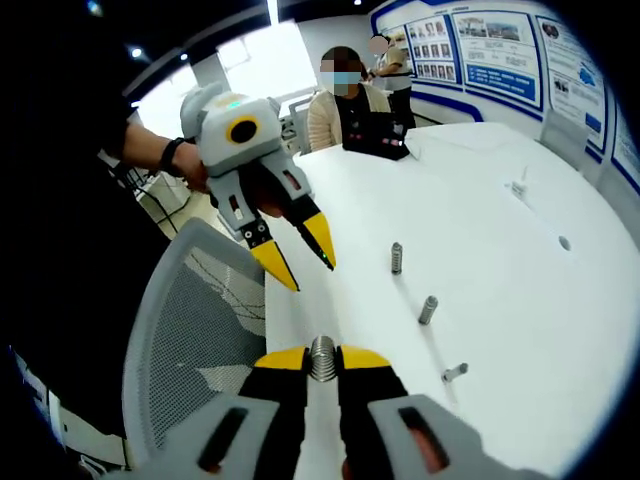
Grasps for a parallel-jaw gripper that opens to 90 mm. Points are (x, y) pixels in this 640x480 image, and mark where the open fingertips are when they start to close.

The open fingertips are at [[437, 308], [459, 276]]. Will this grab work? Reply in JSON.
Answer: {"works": false, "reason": "finger_hits_object"}

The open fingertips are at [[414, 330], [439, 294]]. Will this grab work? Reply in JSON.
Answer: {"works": true}

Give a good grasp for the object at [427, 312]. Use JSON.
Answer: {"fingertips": [[413, 298], [443, 327]]}

